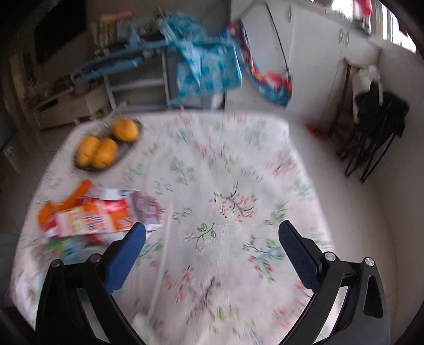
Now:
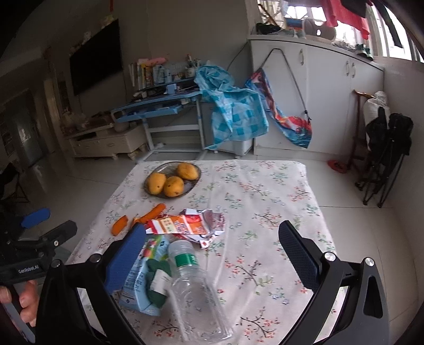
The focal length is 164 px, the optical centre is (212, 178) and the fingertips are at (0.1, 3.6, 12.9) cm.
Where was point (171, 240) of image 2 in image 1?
[82, 244]
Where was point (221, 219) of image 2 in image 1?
[154, 206]
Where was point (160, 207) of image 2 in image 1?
[85, 185]
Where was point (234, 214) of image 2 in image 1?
[182, 194]
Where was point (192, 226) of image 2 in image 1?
[114, 218]
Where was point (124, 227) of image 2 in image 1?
[49, 216]
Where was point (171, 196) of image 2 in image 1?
[100, 168]
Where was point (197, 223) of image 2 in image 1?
[122, 212]
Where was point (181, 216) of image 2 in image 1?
[96, 204]
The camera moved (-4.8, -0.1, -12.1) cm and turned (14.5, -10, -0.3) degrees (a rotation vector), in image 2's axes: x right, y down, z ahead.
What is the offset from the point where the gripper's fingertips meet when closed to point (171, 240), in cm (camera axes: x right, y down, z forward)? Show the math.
In image 1: (82, 244)
Lens distortion: too large to triangulate
Depth by eye ≈ 23.9 cm
Right of the camera ≈ -6.5 cm
Down from the camera ≈ 9.7 cm
From the fingertips = (right, down, depth) - fingertips = (-6.5, 9.7, 23.9) - (0.1, 3.6, 12.9) = (-6.6, 6.1, 11.0) cm
Would the fingertips close on that exact spot? no
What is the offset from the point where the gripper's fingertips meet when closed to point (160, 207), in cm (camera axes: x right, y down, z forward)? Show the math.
In image 1: (85, 185)
Lens distortion: too large to triangulate
Depth by eye ≈ 33.6 cm
Right of the camera ≈ -11.1 cm
Down from the camera ≈ 6.2 cm
From the fingertips = (right, down, depth) - fingertips = (-11.1, 6.2, 33.6) - (0.1, 3.6, 12.9) = (-11.2, 2.6, 20.7) cm
Would the fingertips close on that exact spot? no
